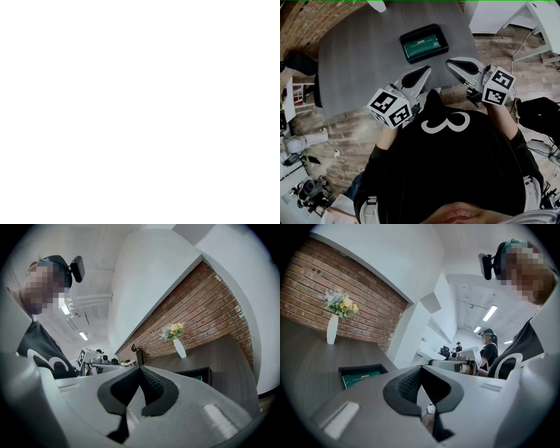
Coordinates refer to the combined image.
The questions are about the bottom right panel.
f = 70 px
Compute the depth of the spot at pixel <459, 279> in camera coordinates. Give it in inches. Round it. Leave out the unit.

30

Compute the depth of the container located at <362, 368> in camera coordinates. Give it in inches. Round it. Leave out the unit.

8

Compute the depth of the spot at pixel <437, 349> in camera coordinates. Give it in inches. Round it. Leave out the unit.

111

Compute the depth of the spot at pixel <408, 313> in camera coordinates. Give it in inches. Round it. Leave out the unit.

33

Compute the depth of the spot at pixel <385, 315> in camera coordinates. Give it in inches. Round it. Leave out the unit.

28

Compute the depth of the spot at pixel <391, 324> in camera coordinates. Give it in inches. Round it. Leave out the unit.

32

